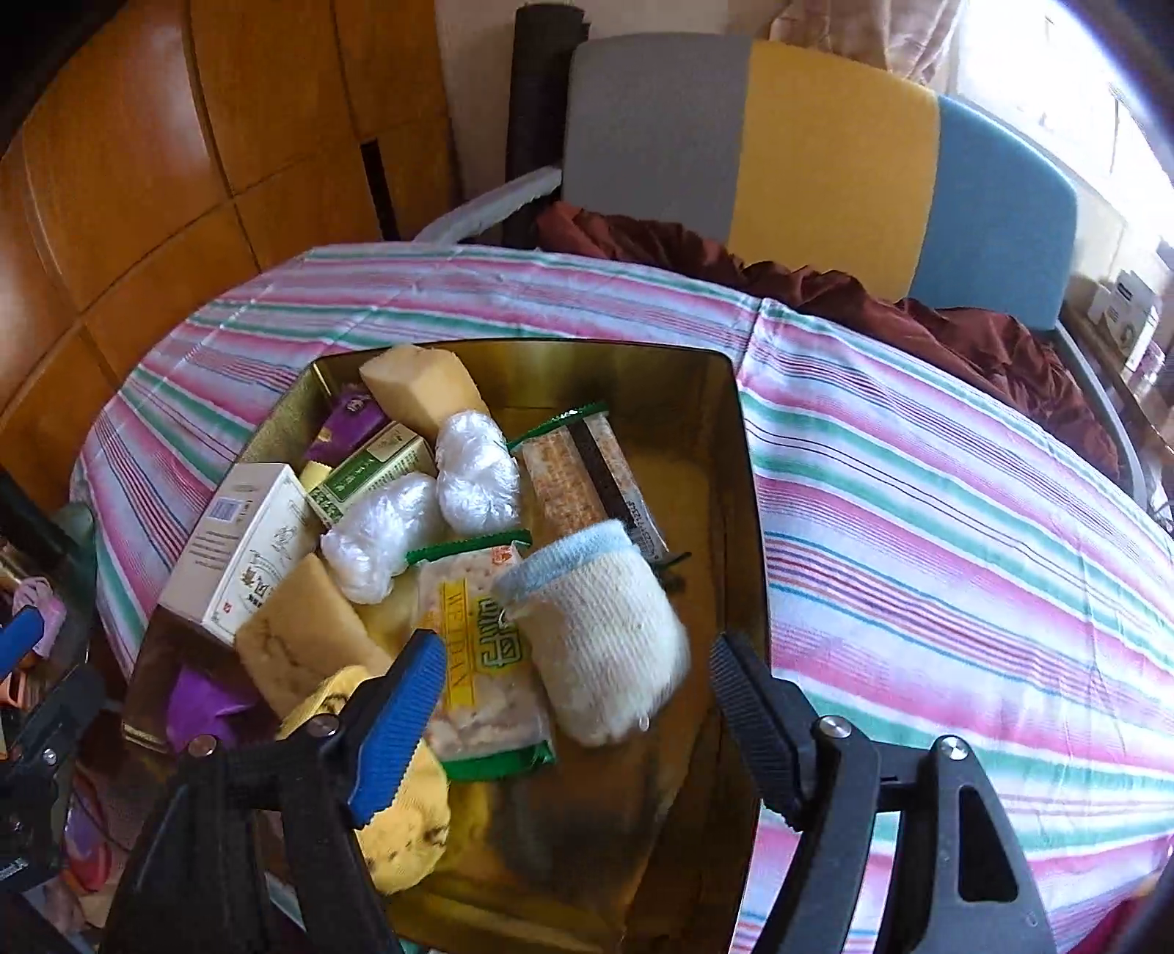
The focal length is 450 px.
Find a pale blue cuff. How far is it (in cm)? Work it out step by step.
Position in the image: (585, 555)
Endpoints: (493, 588), (627, 535)
Size in pixels = sqrt((627 - 493)^2 + (588 - 535)^2) = 144 px
Physical size ≈ 5.4 cm
Distance from the camera = focal length * physical size / size in pixels = 450 * 5.4 / 144 = 16.9 cm
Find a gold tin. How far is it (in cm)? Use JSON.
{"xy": [742, 470], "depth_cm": 18.5}
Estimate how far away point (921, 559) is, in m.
0.204
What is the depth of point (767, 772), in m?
0.070
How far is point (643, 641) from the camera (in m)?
0.146
